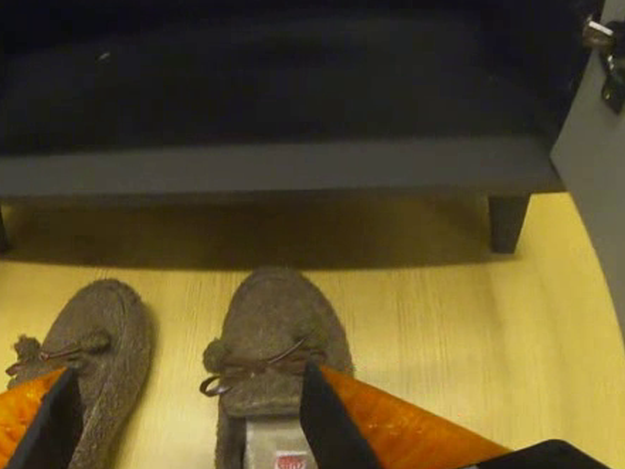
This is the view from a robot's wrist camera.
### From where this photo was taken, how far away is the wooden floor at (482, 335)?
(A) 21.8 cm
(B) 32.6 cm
B

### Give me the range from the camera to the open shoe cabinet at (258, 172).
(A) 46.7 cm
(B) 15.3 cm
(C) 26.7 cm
C

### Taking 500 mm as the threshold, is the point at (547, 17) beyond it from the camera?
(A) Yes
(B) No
B

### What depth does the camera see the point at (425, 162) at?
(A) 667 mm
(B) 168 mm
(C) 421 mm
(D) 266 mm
D

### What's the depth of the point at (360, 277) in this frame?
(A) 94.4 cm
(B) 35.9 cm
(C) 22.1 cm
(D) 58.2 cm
B

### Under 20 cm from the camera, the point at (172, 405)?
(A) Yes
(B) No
B

